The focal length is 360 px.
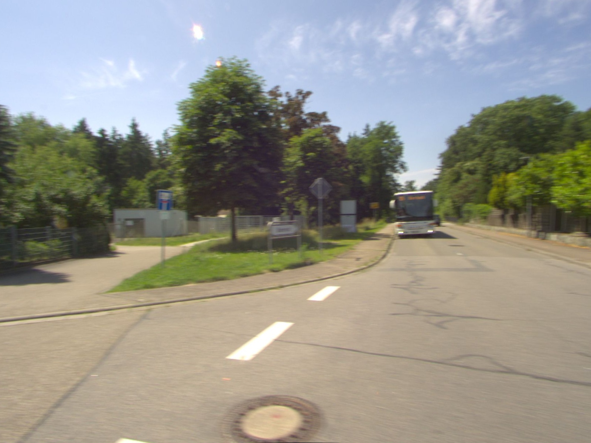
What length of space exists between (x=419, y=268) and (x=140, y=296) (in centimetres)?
797

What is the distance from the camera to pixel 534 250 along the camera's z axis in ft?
51.5

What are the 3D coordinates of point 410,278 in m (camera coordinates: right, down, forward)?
(2.93, 1.39, 9.19)

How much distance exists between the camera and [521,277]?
9.00 metres

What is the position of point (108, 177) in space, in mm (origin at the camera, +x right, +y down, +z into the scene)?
(-33929, -7655, 65969)

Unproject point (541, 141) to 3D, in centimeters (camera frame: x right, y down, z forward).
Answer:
(4867, -1526, 7203)

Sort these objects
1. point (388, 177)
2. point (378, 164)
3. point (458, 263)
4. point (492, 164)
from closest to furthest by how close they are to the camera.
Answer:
point (458, 263)
point (492, 164)
point (378, 164)
point (388, 177)

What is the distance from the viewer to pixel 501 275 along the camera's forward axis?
9372mm

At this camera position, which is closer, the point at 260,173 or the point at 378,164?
the point at 260,173

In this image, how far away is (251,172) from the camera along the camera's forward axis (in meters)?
18.6

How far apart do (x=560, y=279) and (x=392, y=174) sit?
61524 mm

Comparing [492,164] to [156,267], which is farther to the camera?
[492,164]

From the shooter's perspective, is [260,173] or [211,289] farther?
[260,173]

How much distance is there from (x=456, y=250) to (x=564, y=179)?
6316mm

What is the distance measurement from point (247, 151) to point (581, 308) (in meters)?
15.0

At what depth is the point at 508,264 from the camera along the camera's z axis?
11.8 metres

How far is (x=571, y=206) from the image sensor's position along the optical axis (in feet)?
52.4

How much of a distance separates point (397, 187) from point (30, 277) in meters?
64.6

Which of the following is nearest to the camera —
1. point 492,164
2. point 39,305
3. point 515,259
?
point 39,305

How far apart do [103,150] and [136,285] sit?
68.5m

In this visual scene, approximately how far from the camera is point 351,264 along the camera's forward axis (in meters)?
12.0

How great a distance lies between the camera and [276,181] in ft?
64.6

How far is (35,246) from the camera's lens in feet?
49.6
